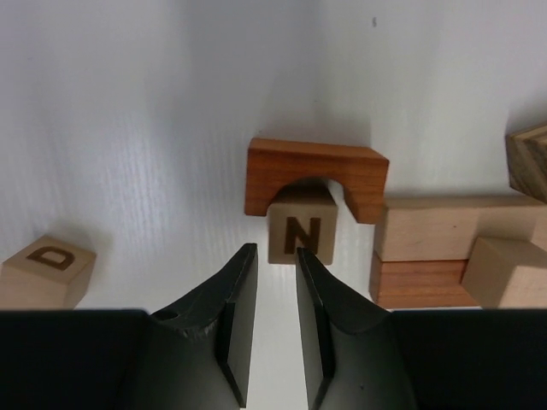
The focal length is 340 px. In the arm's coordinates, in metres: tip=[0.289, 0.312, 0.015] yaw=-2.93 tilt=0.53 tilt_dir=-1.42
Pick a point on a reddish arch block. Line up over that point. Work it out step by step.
Reddish arch block: at (276, 162)
Going straight down, the gripper lands at: (273, 255)
Gap right in the picture ≈ 0.002 m
Gap up in the picture ≈ 0.043 m
Picture right, in the arm's axes = (cos(yaw), sin(yaw)) = (cos(-2.93), sin(-2.93)) = (-0.978, -0.210)
Picture up, in the arm's axes = (-sin(yaw), cos(yaw)) = (0.210, -0.978)
Move = gap right × picture right + gap up × picture up = 0.002 × (-0.978, -0.210) + 0.043 × (0.210, -0.978) = (0.007, -0.042) m
New position = tip + move = (0.289, 0.312) + (0.007, -0.042) = (0.296, 0.270) m
Distance to move = √(0.007² + (-0.042)²) = 0.043 m
Lined up to begin with (within 0.02 m)? 0.043 ≥ 0.02, so no
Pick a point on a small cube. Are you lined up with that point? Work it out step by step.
Small cube: at (302, 213)
Going straight down, the gripper lands at: (273, 255)
Gap right in the picture ≈ 0.014 m
Gap up in the picture ≈ 0.021 m
Picture right, in the arm's axes = (cos(yaw), sin(yaw)) = (cos(-2.93), sin(-2.93)) = (-0.978, -0.210)
Picture up, in the arm's axes = (-sin(yaw), cos(yaw)) = (0.210, -0.978)
Move = gap right × picture right + gap up × picture up = 0.014 × (-0.978, -0.210) + 0.021 × (0.210, -0.978) = (-0.009, -0.023) m
New position = tip + move = (0.289, 0.312) + (-0.009, -0.023) = (0.280, 0.289) m
Distance to move = √((-0.009)² + (-0.023)²) = 0.025 m
Lined up (within 0.02 m)? 0.025 ≥ 0.02, so no
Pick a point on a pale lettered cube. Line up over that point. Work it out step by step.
Pale lettered cube: at (506, 272)
Going straight down, the gripper lands at: (273, 255)
Gap right in the picture ≈ 0.101 m
Gap up in the picture ≈ -0.004 m
Picture right, in the arm's axes = (cos(yaw), sin(yaw)) = (cos(-2.93), sin(-2.93)) = (-0.978, -0.210)
Picture up, in the arm's axes = (-sin(yaw), cos(yaw)) = (0.210, -0.978)
Move = gap right × picture right + gap up × picture up = 0.101 × (-0.978, -0.210) + (-0.004) × (0.210, -0.978) = (-0.100, -0.017) m
New position = tip + move = (0.289, 0.312) + (-0.100, -0.017) = (0.189, 0.295) m
Distance to move = √((-0.100)² + (-0.017)²) = 0.101 m
Lined up to begin with (within 0.02 m)? 0.101 ≥ 0.02, so no
